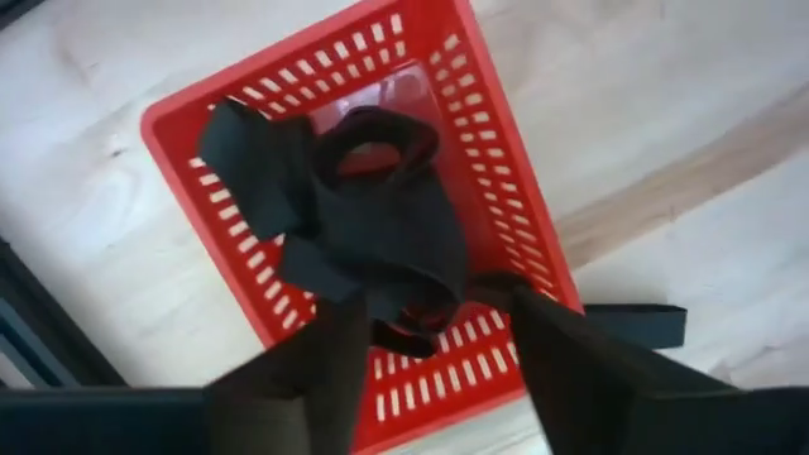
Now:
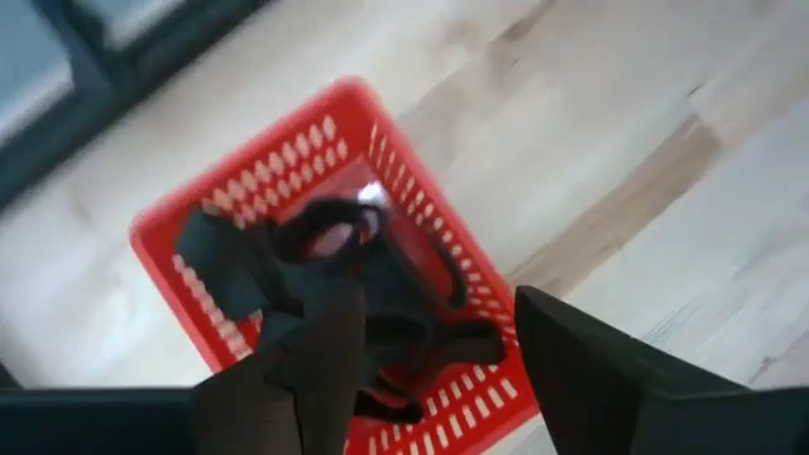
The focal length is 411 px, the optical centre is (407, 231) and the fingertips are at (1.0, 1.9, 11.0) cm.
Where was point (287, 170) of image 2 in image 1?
[332, 67]
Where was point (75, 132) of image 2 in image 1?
out of view
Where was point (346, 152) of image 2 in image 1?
[406, 52]
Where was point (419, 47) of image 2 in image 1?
out of view
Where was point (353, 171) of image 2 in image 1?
[407, 74]
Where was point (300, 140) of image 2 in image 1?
[356, 36]
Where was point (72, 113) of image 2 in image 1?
out of view
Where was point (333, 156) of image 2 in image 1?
[389, 55]
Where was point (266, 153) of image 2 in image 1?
[312, 48]
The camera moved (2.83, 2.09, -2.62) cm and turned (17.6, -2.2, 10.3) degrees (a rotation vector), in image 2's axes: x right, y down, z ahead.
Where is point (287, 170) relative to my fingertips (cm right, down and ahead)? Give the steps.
Same point in image 1: (332, 67)
Lens distortion: small
Corrected for the turn = (332, 67) rotated by (-17.6, 2.2, -10.3) degrees = (337, 214)
Shift in x = 337 - 287 = 50 px
Pixels from centre = 337 - 407 = -70 px
Depth = (focal length * move right - pixels from centre * move ahead) / shift = (411 * 2.83 - (-70) * (-2.62)) / 50 = (1163.13 - 183.4) / 50 = 979.73 / 50 = 19.6 cm
Right of the camera = (x - centre x) * depth / focal length = (287 - 407) * 19.6 / 411 = -5.7 cm
Down from the camera = (y - centre y) * depth / focal length = (170 - 231) * 19.6 / 411 = -2.9 cm
Offset = (right, down, depth) - fingertips = (-5.7, -2.9, 19.6) - (1.0, 1.9, 11.0) = (-6.7, -4.8, 8.6) cm
Between the fingers? no
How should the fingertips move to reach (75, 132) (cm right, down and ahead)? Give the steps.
Same point in image 1: out of view, so can't triangulate
Estimated depth ≈ 20.6 cm
Right of the camera ≈ -16.9 cm
Down from the camera ≈ -5.1 cm
Offset = (right, down, depth) - fingertips = (-16.9, -5.1, 20.6) - (1.0, 1.9, 11.0) = (-17.9, -7.0, 9.6) cm
Between the fingers? no
